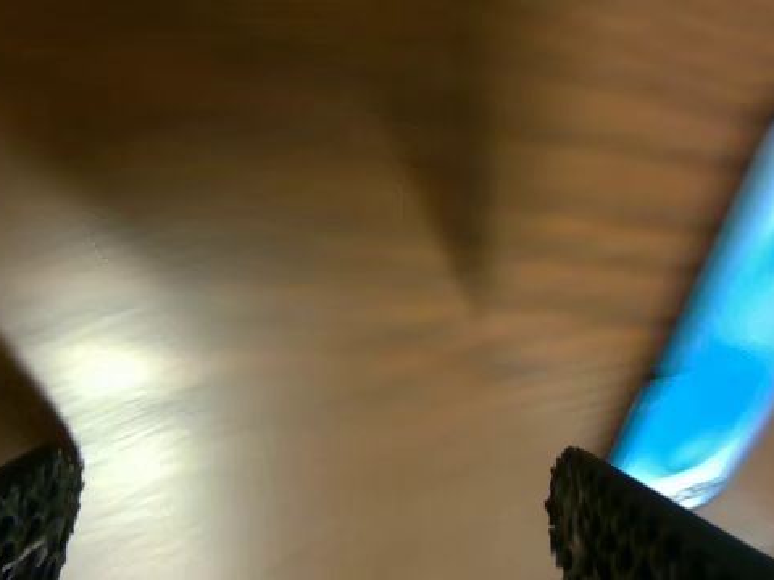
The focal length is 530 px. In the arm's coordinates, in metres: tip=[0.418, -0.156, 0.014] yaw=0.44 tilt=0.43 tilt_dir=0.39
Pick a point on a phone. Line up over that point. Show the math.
Phone: pixel (750, 327)
Where the gripper would land: (272, 403)
Error right in the image ≈ 0.163 m
Error up in the image ≈ -0.015 m (measured parallel to the ground, though from here the point appears above the landing spot)
Image right, in the arm's axes = (cos(yaw), sin(yaw)) = (cos(0.44), sin(0.44)) = (0.905, 0.426)
Image up, in the arm's axes = (-sin(yaw), cos(yaw)) = (-0.426, 0.905)
Move = error right × image right + error up × image up = 0.163 × (0.905, 0.426) + (-0.015) × (-0.426, 0.905) = (0.154, 0.056) m
Target = tip + move = (0.418, -0.156) + (0.154, 0.056) = (0.572, -0.100) m
Length of the move = √(0.154² + 0.056²) = 0.164 m
Lined up before moving (within 0.02 m)? 0.164 ≥ 0.02, so no
